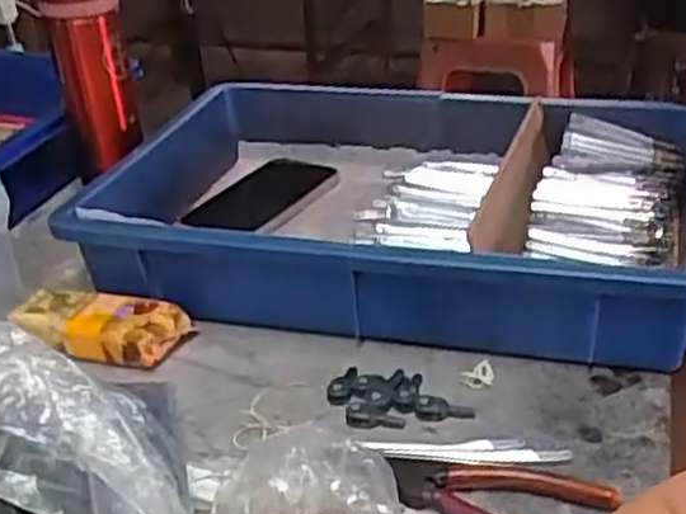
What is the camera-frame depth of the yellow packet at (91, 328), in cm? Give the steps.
Edges: (10, 314), (190, 335)
Physical size across the view ≈ 12.2 cm
Size in pixels = √((190 − 10)² + (335 − 314)²) = 181 px
Focal length ≈ 880 px
Depth = focal length × physical size / size in pixels = 880 × 12.2 / 181 = 59.3 cm
